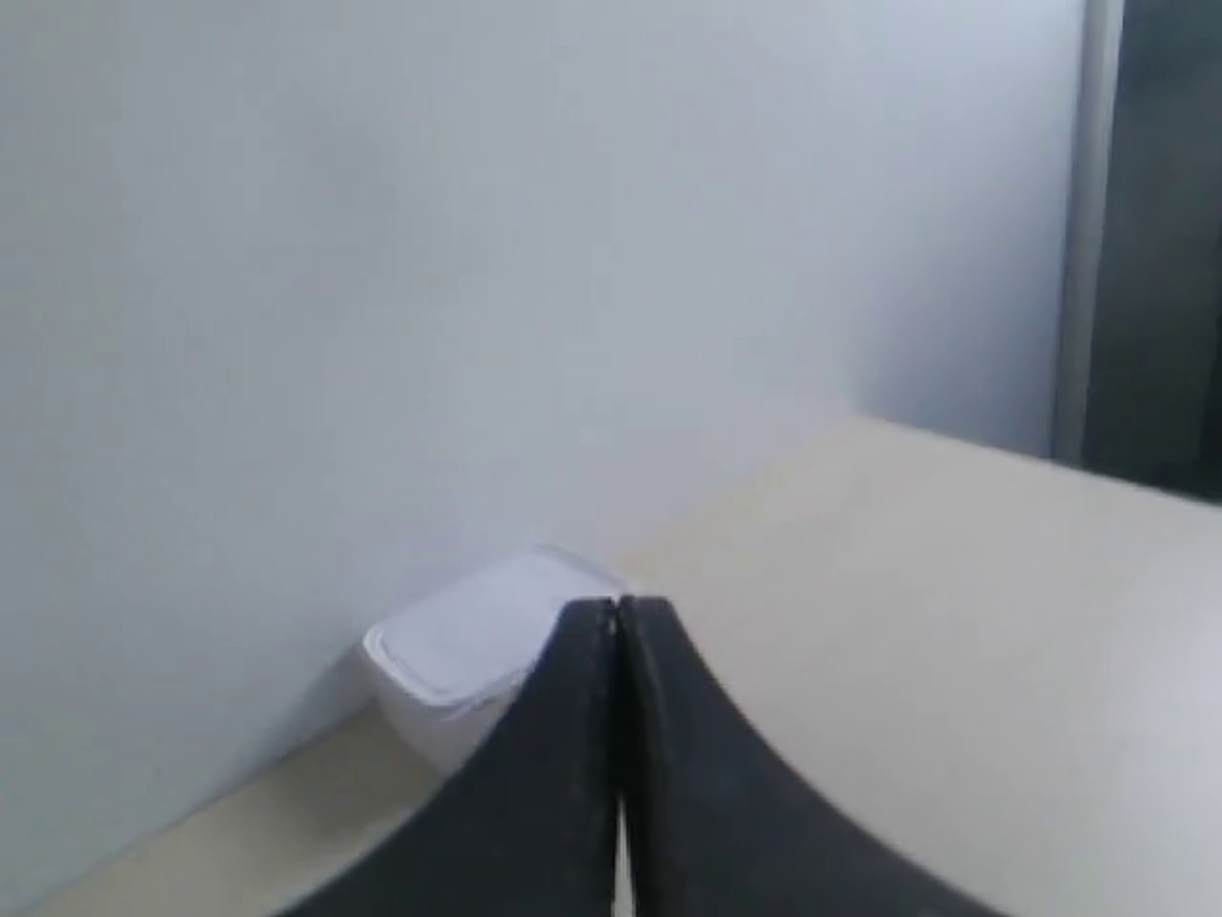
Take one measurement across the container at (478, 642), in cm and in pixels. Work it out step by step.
Physical size ≈ 18.5 cm
Edges: (391, 723), (551, 549)
Size in the image = √((551 - 391)² + (723 - 549)²) = 236 px
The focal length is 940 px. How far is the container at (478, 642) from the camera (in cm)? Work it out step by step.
Distance = focal length · physical size / size in the image = 940 · 18.5 / 236 = 73.7 cm
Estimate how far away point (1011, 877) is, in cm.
52.0
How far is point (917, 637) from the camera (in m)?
0.719
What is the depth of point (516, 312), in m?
0.713
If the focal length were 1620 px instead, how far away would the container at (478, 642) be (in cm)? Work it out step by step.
Distance = focal length · physical size / size in the image = 1620 · 18.5 / 236 = 127.0 cm
